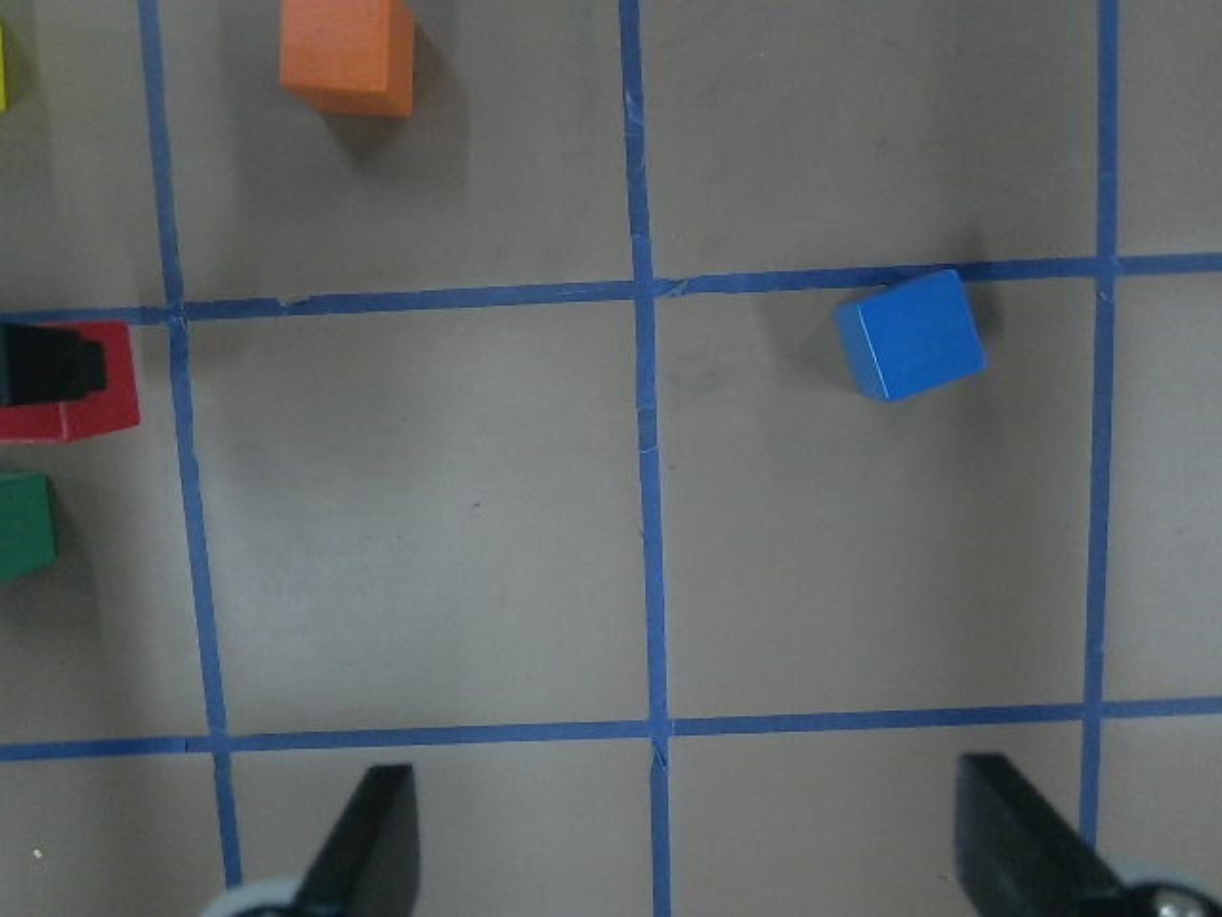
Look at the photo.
Which side of the blue block @ (909,339), right or left in the camera view, faces away from the red block @ (111,409)?
(A) left
(B) right
(B)
If the blue block @ (909,339) and the red block @ (111,409) traded places, would the red block @ (111,409) end up to the left or right of the blue block @ (909,339)?
(A) right
(B) left
(A)
Which side edge, right or left, could the green block @ (27,535) reach only after the longer sideways trip?
(A) right
(B) left
(A)
